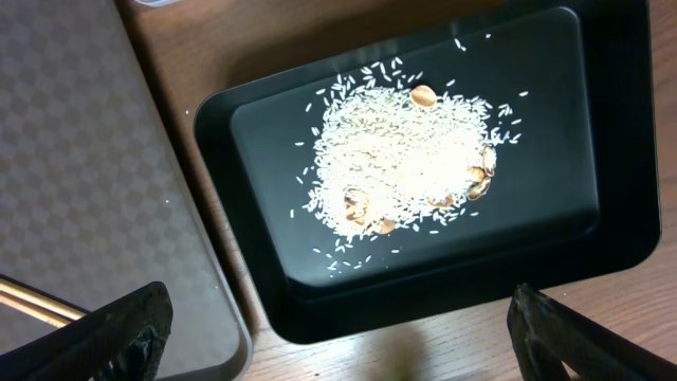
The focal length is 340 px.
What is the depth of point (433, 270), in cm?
27.3
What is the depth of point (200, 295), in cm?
28.5
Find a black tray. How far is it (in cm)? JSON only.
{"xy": [565, 228], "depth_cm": 26.1}
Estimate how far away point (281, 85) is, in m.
0.23
